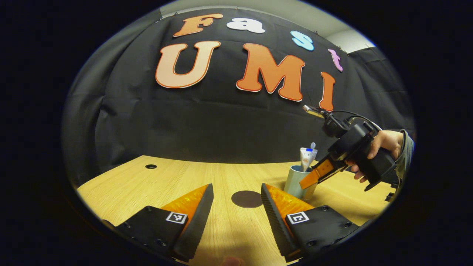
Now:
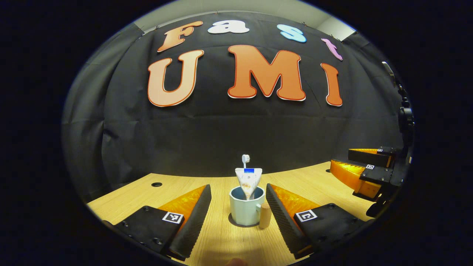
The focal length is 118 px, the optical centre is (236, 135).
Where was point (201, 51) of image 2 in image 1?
[218, 43]
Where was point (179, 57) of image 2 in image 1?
[195, 45]
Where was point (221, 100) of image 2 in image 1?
[228, 89]
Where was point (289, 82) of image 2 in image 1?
[290, 84]
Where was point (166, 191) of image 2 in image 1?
[161, 174]
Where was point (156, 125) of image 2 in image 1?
[158, 105]
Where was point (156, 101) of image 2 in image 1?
[163, 81]
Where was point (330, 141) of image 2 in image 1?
[317, 141]
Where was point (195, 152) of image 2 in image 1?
[194, 135]
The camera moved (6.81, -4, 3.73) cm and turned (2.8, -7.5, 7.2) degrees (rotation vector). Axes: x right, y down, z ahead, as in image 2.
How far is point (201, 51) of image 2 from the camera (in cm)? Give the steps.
Match in image 1: (218, 43)
Lens distortion: too large to triangulate
Depth ~ 43.3 cm
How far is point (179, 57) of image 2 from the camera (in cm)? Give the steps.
Match in image 1: (195, 45)
Lens distortion: too large to triangulate
Depth ~ 43.3 cm
